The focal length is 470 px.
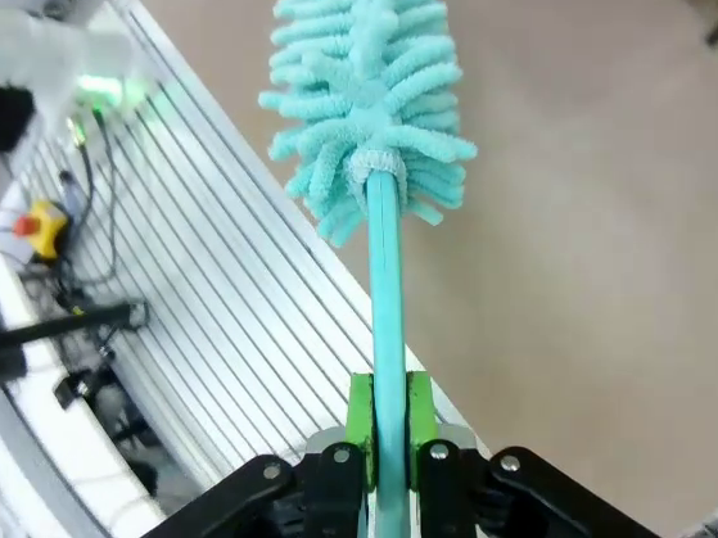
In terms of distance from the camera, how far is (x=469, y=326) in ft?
1.29

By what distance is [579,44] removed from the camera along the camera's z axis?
323 mm

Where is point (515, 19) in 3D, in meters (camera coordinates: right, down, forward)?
(0.132, -0.209, 0.341)

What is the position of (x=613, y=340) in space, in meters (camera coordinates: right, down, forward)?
(0.210, 0.059, 0.345)

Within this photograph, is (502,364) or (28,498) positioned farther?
(28,498)

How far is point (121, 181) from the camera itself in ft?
2.26

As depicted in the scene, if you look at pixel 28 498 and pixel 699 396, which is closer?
pixel 699 396

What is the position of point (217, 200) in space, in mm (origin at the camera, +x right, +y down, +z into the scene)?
(-197, -95, 630)

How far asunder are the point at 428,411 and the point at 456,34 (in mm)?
348

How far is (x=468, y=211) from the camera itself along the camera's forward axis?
38.2 centimetres

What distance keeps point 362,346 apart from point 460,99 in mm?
323

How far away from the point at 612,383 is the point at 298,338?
398mm

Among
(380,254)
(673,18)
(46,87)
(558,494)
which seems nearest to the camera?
(558,494)

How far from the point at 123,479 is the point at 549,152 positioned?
72.9 centimetres

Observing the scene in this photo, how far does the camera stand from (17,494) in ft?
2.53

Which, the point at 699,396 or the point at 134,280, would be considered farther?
the point at 134,280

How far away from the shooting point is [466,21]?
14.08 inches

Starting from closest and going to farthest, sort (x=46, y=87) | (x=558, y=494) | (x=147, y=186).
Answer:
(x=558, y=494)
(x=46, y=87)
(x=147, y=186)

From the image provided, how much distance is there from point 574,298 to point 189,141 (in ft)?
1.79

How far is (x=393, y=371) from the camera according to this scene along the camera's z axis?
5.08 inches

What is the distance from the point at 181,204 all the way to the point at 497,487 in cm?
64.8

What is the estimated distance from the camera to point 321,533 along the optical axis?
0.260ft

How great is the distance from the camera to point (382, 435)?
0.403 ft
